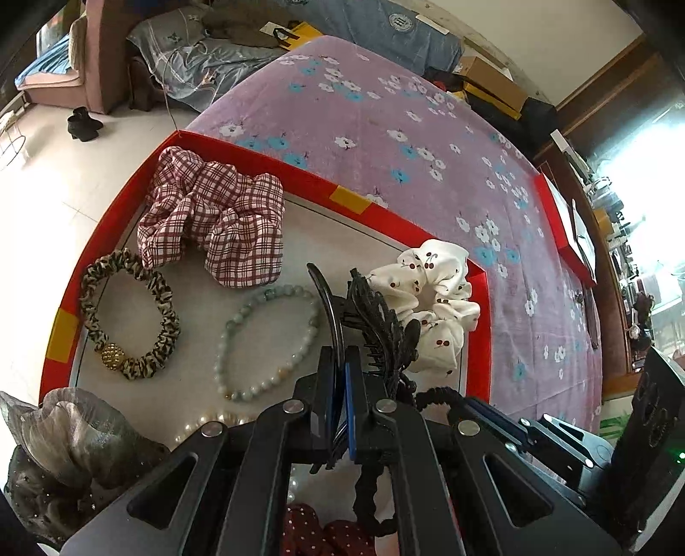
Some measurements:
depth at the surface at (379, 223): 0.183 metres
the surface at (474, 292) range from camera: 0.212 metres
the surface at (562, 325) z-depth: 0.325 metres
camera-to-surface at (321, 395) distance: 0.083 metres
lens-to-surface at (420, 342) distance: 0.144 metres
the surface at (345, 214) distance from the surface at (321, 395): 0.130 metres
